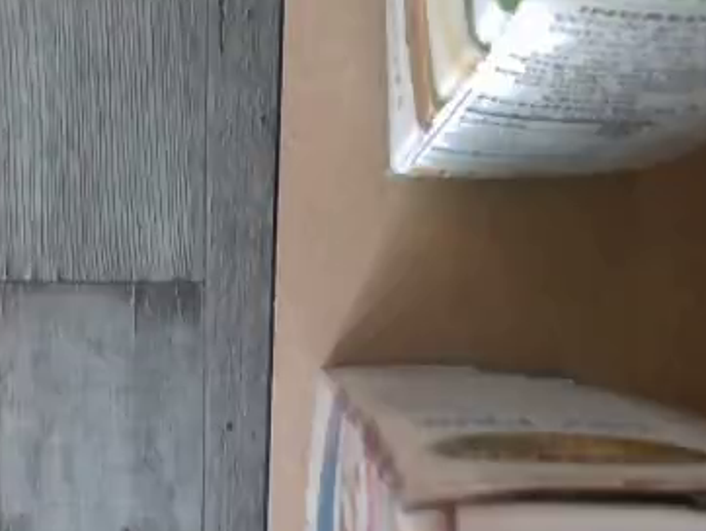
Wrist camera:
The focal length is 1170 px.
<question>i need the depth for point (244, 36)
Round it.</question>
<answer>roughly 15 in</answer>
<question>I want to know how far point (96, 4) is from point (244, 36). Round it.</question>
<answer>roughly 2 in</answer>
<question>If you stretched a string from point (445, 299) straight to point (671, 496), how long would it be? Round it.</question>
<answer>roughly 8 in</answer>
